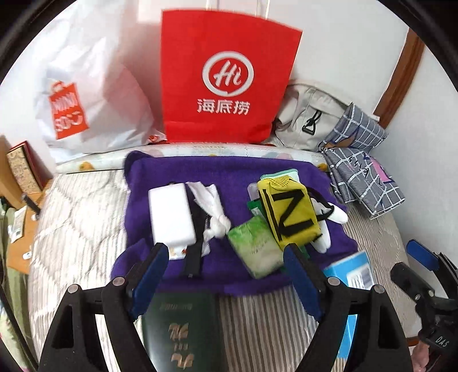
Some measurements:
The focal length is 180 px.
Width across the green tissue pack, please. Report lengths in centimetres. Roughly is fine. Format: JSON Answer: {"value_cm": 5}
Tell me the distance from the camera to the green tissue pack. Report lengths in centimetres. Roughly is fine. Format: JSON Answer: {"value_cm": 22}
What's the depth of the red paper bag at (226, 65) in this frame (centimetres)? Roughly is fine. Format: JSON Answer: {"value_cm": 22}
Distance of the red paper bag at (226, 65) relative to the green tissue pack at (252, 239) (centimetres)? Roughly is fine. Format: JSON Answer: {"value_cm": 27}
